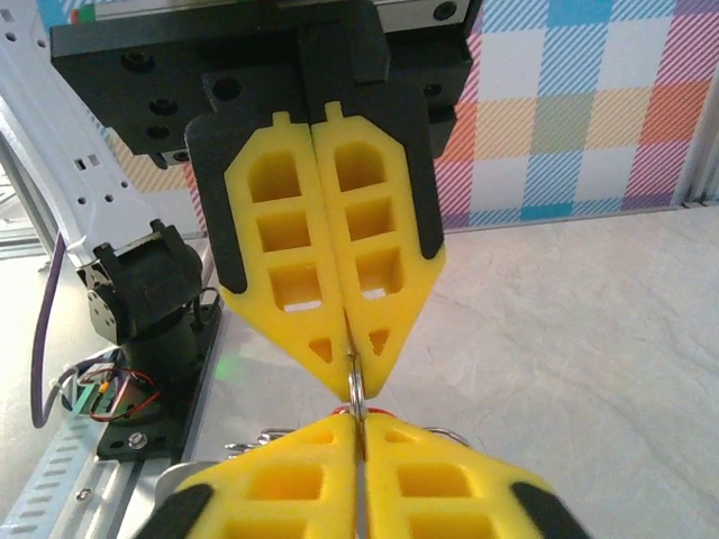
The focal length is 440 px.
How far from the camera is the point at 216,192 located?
0.301ft

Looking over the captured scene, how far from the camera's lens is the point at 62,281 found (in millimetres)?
608

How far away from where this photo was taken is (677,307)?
1.518ft

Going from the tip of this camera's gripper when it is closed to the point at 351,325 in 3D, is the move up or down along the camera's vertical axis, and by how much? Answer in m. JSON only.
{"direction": "up", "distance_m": 0.023}

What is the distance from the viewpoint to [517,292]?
50.6cm

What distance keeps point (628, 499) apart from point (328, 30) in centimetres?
34.8

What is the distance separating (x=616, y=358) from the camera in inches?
16.03

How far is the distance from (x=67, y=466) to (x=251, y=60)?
1.276 feet

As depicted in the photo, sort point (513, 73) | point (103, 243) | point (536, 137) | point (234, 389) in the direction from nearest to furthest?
point (103, 243) < point (234, 389) < point (513, 73) < point (536, 137)

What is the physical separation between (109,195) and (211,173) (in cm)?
29.5

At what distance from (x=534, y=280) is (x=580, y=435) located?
22.0 cm

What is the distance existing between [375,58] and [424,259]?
4.6 cm

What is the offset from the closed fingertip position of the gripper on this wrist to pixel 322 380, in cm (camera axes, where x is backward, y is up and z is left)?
(-0.7, 1.1, 0.9)

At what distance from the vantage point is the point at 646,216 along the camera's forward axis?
0.640m

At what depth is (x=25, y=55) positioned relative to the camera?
0.300m

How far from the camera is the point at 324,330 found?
0.318 ft

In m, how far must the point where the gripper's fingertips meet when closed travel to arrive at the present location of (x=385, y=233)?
0.044

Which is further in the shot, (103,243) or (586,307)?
(586,307)

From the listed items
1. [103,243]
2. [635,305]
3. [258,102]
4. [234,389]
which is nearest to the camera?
[258,102]

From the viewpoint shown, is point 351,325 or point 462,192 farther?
point 462,192

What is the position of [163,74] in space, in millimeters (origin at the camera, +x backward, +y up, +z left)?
(-98, 44, 43)

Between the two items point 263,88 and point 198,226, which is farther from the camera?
point 198,226

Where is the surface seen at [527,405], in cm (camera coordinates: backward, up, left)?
(-37.0, -11.4, -14.6)

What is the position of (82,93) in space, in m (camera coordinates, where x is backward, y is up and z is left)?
(-0.098, 0.040, 0.061)

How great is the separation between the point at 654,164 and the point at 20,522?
0.899 meters

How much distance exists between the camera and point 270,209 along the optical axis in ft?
0.304

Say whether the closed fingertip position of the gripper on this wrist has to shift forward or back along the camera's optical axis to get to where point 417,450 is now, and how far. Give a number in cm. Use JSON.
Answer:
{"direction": "back", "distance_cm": 2.0}
